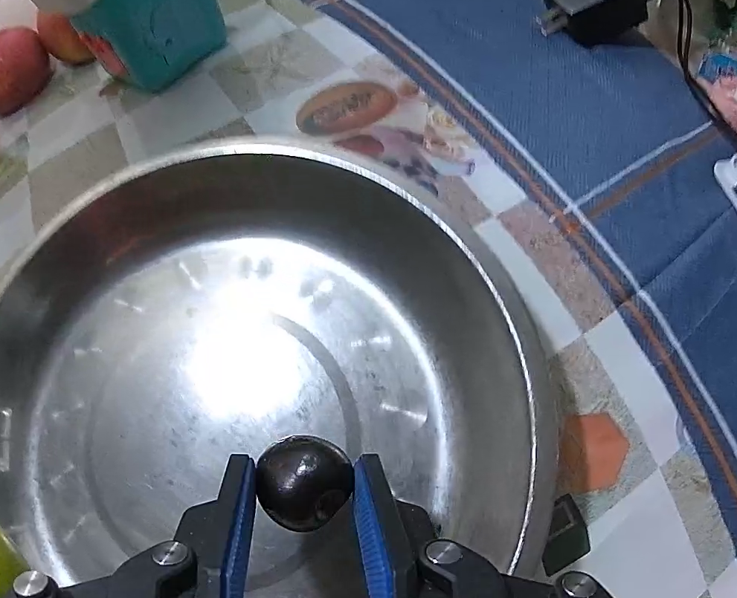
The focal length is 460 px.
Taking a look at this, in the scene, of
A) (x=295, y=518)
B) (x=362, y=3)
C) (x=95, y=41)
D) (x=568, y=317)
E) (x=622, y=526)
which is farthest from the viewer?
(x=362, y=3)

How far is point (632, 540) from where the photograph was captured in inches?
5.19

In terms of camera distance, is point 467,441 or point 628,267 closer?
point 467,441

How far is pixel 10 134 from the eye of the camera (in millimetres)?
251

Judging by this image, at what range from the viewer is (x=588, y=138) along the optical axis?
0.208 m

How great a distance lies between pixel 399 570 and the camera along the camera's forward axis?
0.236ft

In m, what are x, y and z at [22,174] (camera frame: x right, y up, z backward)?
(-0.218, 0.090, -0.226)

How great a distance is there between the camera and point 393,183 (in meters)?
0.159

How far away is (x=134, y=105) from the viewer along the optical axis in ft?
0.786

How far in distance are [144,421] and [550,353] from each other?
0.160 metres

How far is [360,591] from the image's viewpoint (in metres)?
0.131

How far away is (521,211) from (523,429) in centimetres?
10.1

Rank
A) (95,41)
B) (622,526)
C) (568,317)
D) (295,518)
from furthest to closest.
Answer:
(95,41)
(568,317)
(622,526)
(295,518)

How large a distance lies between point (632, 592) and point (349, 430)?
0.423ft

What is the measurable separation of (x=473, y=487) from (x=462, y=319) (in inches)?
2.19

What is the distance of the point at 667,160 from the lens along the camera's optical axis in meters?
0.203

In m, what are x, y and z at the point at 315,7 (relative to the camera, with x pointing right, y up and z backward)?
(-0.028, 0.205, -0.269)

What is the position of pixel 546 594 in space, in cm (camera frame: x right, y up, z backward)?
(3.7, -5.5, -7.1)

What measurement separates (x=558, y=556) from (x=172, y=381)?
16.2cm

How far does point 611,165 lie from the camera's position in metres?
0.201

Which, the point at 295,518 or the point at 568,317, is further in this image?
the point at 568,317
